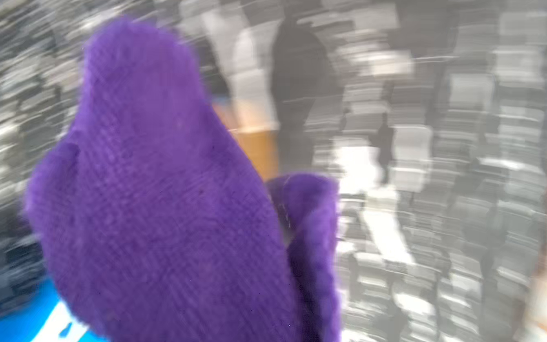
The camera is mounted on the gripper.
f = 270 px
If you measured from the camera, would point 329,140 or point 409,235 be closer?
Point 329,140.
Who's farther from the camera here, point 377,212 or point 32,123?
Point 377,212.
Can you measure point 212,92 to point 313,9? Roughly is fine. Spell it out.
Ninety-six millimetres.
